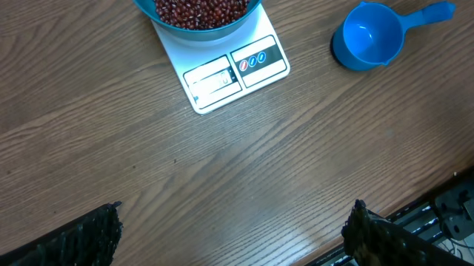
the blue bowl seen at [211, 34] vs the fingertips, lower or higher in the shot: higher
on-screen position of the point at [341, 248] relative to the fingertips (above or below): below
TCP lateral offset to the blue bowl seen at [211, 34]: 3.0cm left
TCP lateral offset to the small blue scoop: 20.1cm right
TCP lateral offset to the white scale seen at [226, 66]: 1.6cm left
